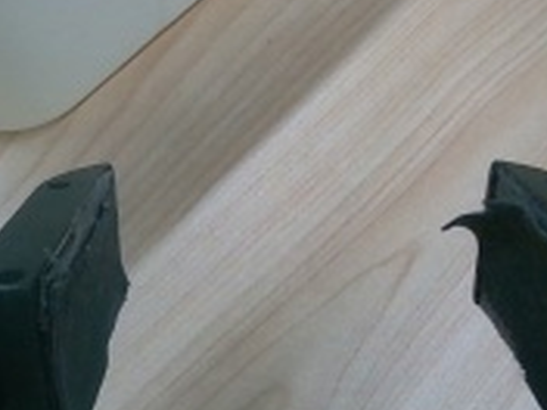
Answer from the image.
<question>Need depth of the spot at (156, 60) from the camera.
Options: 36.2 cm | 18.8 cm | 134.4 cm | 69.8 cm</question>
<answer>18.8 cm</answer>
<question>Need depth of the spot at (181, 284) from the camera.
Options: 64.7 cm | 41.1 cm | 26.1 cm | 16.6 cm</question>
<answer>16.6 cm</answer>
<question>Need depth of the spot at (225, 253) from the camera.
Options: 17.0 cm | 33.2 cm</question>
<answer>17.0 cm</answer>
